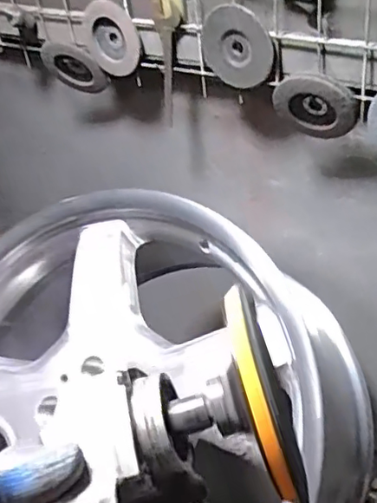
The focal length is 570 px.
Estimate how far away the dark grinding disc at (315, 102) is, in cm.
66.5
